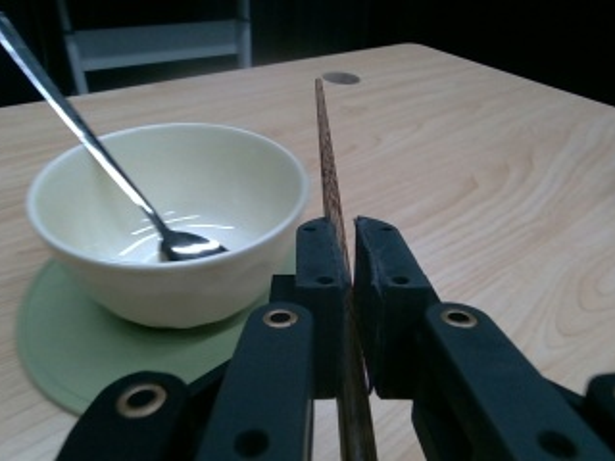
Tell me how far into the scene the bowl located at (181, 291) sits, measured from the camera. Report lengths in centimetres. 15.6 centimeters
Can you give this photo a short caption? Gripper with a thin stick beside a bowl
Give an estimate of the distance between the spot at (377, 150) and the bowl located at (181, 291). Report lengths in centimetres. 26.8 centimeters
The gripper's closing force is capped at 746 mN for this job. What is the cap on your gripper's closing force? 746 mN
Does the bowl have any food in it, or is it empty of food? There is no food in the bowl.
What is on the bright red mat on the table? The mat is actually green, and a cream bowl is sitting on it.
What's the depth of the green coaster located at (77, 350) in this frame? Report lengths in centimetres. 18.8 centimeters
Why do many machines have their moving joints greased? Grease reduces friction and wear between the parts that rub together.
